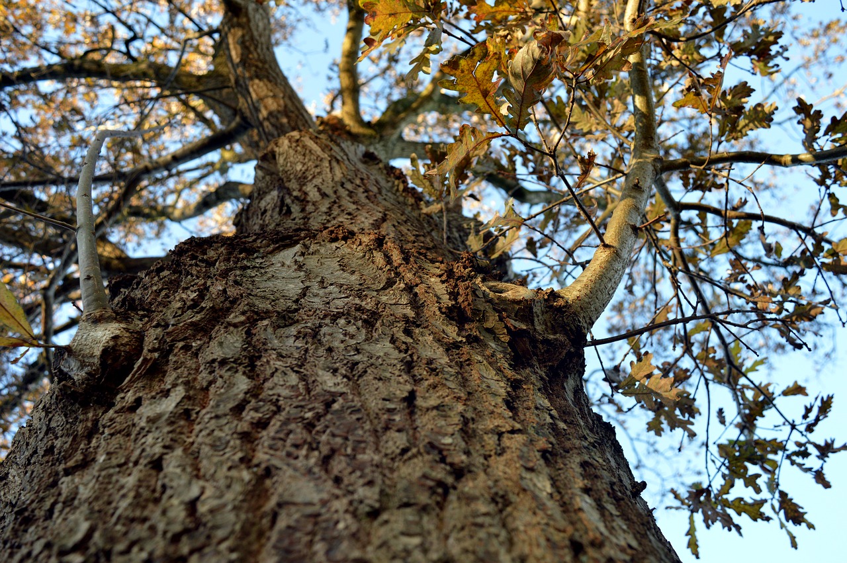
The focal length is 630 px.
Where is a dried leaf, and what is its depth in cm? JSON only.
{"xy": [476, 79], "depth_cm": 70.1}
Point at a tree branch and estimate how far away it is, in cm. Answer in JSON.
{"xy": [668, 324], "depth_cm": 80.4}
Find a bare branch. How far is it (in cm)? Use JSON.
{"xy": [752, 217], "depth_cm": 120.3}
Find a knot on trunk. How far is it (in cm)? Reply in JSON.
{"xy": [99, 356], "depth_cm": 66.0}
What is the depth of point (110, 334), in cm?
68.1
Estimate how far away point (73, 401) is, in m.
0.660
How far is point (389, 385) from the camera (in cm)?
61.5
